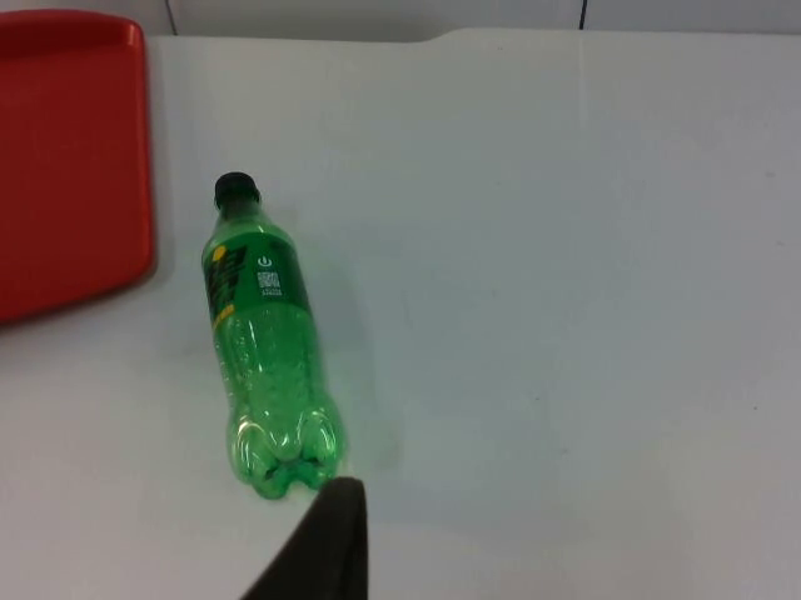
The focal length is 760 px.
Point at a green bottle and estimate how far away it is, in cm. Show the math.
Location: (265, 339)
Edges: (214, 342), (315, 325)
Apparent size = sqrt((315 - 214)^2 + (342 - 325)^2) = 102 px
Actual size: about 5.9 cm
Depth = focal length * actual size / apparent size = 760 * 5.9 / 102 = 44.0 cm
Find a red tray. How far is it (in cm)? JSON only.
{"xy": [69, 150], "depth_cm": 62.4}
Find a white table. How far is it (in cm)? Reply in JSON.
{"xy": [563, 314], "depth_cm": 50.6}
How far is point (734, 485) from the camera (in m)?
0.426
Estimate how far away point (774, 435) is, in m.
0.446
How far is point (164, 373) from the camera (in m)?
0.484
